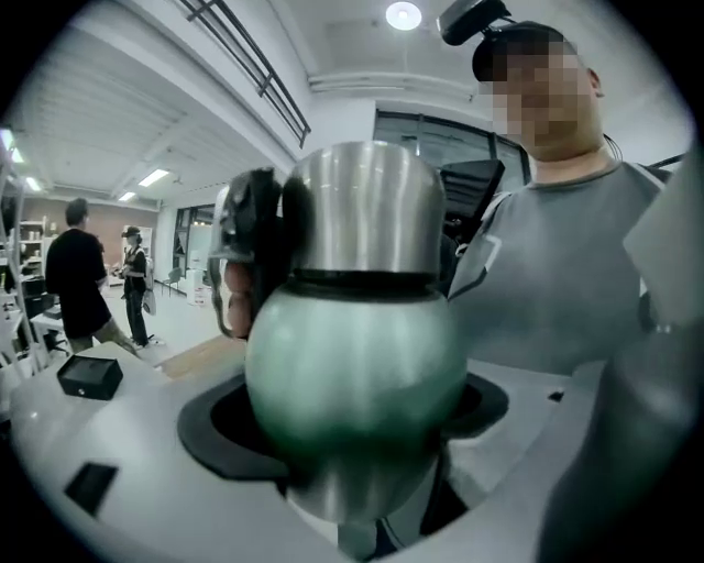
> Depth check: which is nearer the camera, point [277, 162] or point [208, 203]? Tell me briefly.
That's point [277, 162].
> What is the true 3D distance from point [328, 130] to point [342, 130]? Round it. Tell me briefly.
Looks like 0.3 m.
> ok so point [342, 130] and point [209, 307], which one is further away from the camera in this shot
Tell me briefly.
Point [209, 307] is further.
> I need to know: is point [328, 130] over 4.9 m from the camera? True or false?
False.
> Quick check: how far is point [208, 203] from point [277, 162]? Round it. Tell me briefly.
About 3.2 m.
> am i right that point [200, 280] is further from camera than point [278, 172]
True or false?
True.
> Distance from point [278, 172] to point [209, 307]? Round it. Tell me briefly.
The distance is about 3.3 m.
